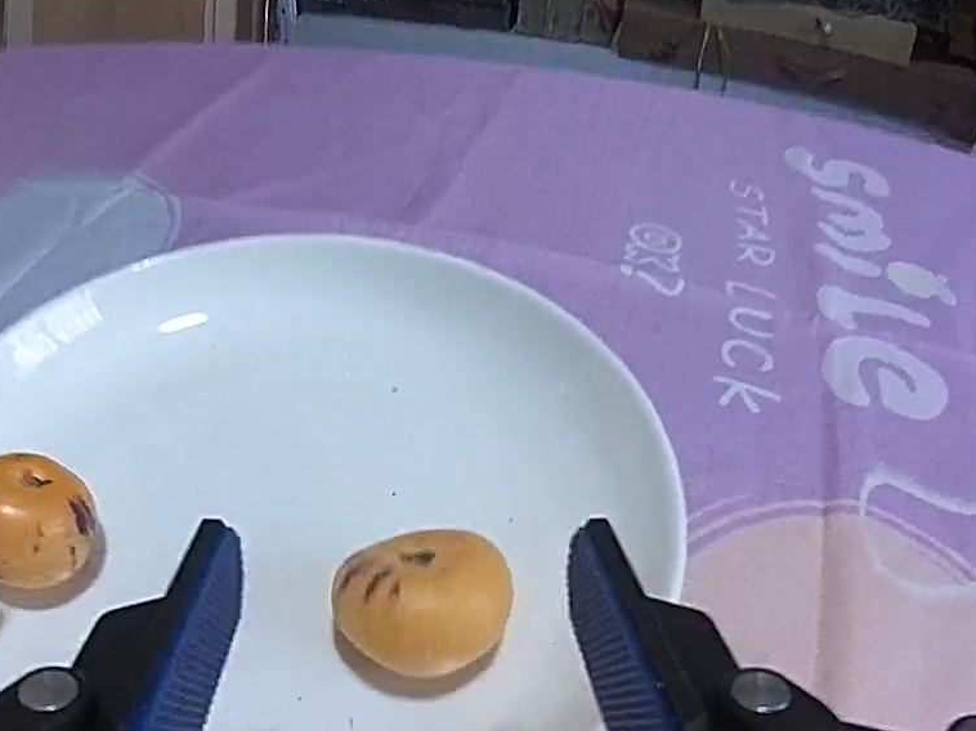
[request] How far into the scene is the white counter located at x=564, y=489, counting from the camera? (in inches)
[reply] no white counter in this image
[request] Ignore everything else; how wide is the streaked fruit located at x=422, y=601? (in inches)
[reply] 1.8
